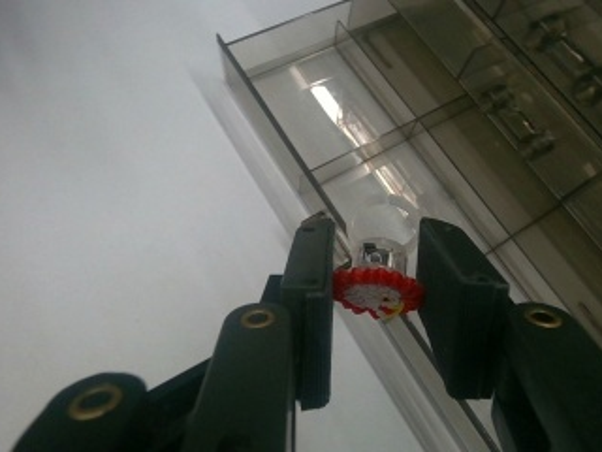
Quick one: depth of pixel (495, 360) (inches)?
2.5 in.
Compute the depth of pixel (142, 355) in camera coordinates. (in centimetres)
16.6 cm.
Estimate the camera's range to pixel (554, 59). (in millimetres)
139 mm.
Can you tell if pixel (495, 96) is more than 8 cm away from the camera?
Yep.
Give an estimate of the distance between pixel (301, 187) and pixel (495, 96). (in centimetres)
9.3 cm.
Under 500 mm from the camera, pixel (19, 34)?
Yep.
